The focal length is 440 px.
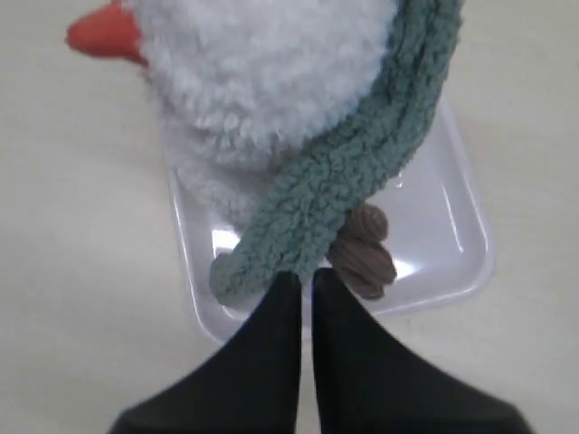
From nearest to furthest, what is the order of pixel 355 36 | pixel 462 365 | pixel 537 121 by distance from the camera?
pixel 355 36 → pixel 462 365 → pixel 537 121

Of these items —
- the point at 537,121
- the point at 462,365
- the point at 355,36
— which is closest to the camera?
the point at 355,36

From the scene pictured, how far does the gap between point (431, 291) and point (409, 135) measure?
161 millimetres

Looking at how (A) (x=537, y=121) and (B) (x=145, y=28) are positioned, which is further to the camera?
(A) (x=537, y=121)

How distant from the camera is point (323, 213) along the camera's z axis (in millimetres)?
166

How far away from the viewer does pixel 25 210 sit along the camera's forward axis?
30.5cm

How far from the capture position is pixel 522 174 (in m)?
0.31

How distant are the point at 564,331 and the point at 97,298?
298 millimetres

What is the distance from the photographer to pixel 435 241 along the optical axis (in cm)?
29.8

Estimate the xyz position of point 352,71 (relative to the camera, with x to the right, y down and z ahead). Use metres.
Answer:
(0.021, -0.041, 0.145)

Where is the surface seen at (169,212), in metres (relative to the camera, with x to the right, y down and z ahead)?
(-0.081, 0.009, 0.304)

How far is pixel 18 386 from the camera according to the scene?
27.8cm

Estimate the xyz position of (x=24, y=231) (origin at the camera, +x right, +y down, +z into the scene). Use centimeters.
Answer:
(-17.7, 2.1, 30.2)

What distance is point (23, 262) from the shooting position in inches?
11.68

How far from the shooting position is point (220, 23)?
13.0cm

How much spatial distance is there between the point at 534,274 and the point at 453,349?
73mm

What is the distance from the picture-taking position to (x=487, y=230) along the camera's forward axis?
298mm

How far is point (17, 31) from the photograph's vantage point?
0.34 metres

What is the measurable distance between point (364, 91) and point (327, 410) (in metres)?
0.10

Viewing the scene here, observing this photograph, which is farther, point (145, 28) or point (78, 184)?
point (78, 184)

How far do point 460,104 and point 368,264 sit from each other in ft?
0.62

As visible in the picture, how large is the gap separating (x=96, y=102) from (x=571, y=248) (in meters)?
0.34

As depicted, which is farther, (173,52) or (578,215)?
(578,215)
